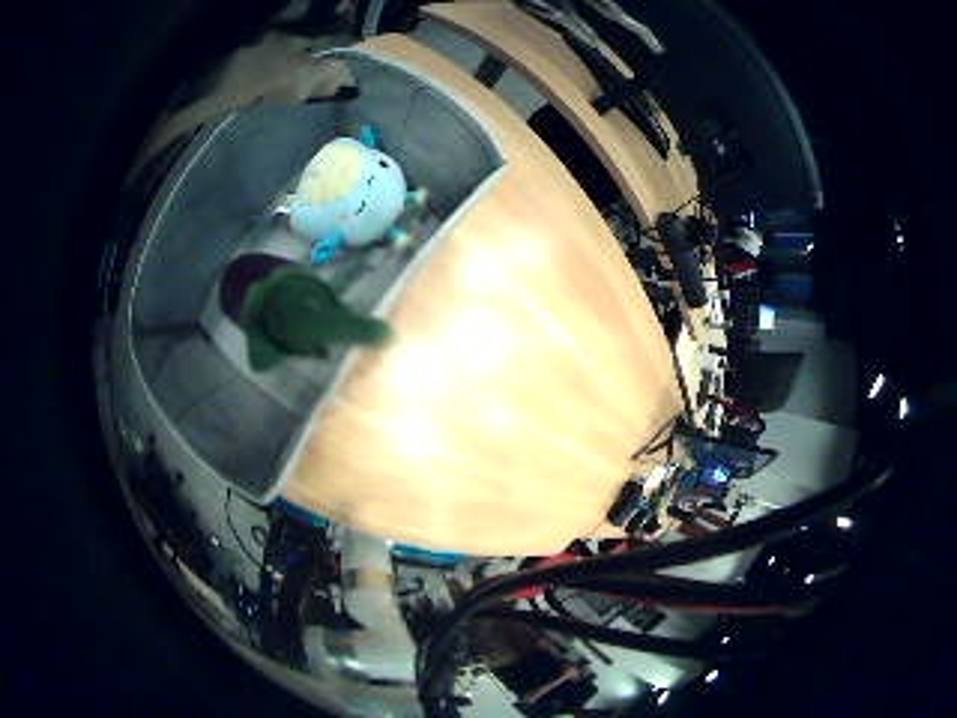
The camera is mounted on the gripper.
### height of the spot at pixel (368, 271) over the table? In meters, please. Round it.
0.02m.

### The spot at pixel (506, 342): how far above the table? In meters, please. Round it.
0.00m.

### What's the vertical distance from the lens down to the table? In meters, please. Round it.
0.31m.

